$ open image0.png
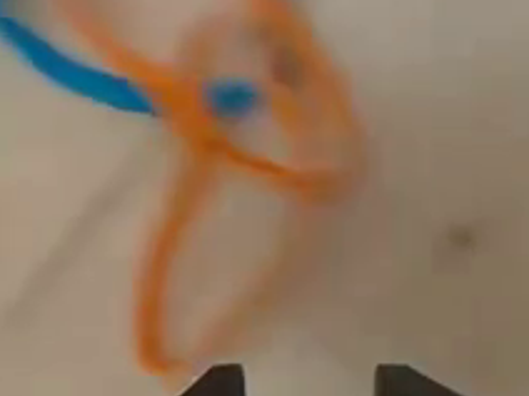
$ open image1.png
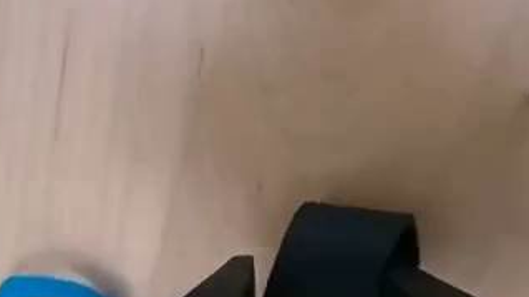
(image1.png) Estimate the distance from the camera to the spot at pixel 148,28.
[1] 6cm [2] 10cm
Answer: 2
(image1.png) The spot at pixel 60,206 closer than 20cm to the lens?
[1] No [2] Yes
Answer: 2
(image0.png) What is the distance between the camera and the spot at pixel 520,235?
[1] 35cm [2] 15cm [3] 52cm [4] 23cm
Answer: 2
